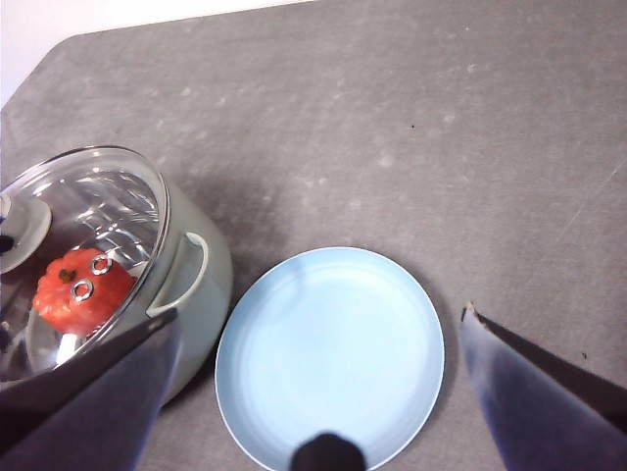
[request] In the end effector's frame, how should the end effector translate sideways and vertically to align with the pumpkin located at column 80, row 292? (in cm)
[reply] 20.6 cm to the left, 11.2 cm down
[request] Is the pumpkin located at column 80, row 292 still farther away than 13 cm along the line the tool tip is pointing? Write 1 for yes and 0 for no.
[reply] 1
